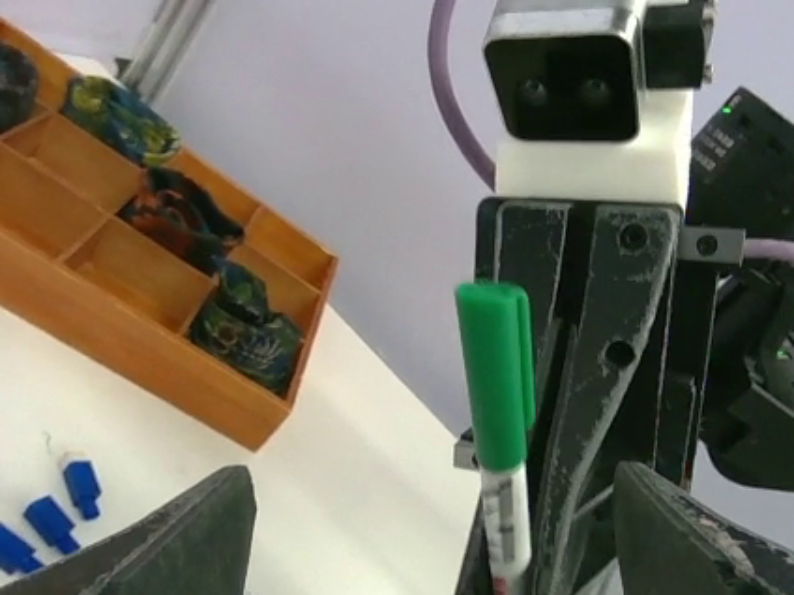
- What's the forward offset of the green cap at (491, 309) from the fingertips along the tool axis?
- About 1.5 cm.
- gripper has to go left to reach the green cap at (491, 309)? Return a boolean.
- False
